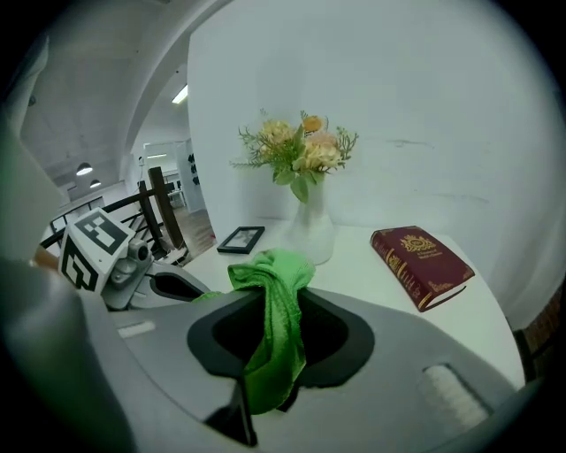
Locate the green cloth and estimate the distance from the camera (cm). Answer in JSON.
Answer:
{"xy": [273, 327], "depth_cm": 8.1}

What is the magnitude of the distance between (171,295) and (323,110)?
562mm

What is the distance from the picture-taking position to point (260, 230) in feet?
1.558

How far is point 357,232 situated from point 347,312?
0.401 meters

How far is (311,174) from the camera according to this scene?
0.654ft

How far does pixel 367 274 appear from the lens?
248 mm

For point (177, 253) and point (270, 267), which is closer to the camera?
point (270, 267)

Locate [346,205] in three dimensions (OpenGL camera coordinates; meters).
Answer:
(0.216, 0.061, -0.436)

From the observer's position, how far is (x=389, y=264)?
24.6 cm

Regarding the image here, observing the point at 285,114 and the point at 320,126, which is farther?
the point at 285,114

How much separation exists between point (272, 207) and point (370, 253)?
40.4cm

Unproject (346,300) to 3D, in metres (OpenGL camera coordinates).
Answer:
(0.040, -0.050, -0.075)

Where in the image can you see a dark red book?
[424,256]

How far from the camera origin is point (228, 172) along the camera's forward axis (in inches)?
23.81

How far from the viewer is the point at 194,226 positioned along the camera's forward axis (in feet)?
9.502

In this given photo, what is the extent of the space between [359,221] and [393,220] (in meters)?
0.117

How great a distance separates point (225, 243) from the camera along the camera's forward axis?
412 mm

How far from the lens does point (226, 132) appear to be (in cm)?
51.8

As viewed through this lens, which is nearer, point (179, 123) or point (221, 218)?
point (221, 218)
